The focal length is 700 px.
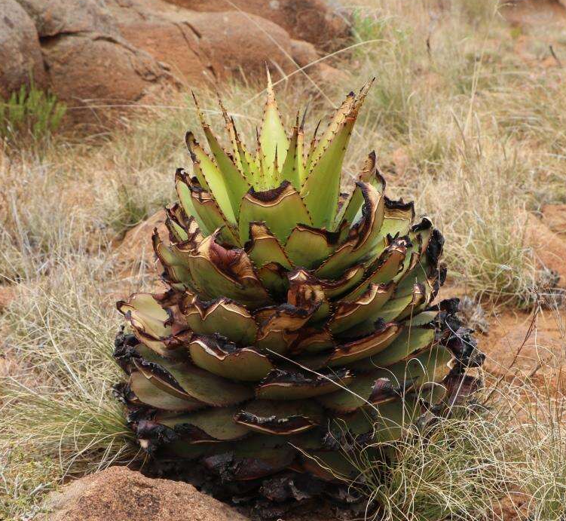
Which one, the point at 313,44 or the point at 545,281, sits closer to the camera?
the point at 545,281

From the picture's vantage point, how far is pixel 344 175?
4.58 metres

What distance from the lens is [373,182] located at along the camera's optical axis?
86.4 inches

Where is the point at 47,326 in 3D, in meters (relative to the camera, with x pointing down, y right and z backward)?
(0.27, -0.95, -2.85)

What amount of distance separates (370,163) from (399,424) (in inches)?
30.3

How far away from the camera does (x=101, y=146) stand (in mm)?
6549

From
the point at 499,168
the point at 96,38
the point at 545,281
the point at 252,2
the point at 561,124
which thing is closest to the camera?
the point at 545,281

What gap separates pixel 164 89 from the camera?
715 centimetres

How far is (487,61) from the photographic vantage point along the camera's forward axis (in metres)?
8.12

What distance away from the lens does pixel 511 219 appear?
367 cm

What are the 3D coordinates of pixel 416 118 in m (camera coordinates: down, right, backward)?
(-1.12, 1.06, -5.57)

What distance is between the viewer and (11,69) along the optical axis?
20.1 feet

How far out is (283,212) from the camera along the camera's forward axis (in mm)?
1883

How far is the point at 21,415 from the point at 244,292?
3.46 feet

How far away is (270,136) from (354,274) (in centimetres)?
55

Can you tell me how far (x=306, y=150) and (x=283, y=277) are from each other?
6.77 ft

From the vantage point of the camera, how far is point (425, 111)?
5.71 metres

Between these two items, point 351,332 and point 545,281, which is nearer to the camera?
point 351,332

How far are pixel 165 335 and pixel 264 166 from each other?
581 mm

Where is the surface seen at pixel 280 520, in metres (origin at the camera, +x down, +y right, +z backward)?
(0.62, -0.01, -1.67)

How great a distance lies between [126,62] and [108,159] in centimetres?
162

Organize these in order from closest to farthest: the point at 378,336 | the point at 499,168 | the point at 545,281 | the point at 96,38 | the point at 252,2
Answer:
the point at 378,336 → the point at 545,281 → the point at 499,168 → the point at 96,38 → the point at 252,2

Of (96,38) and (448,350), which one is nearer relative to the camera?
(448,350)
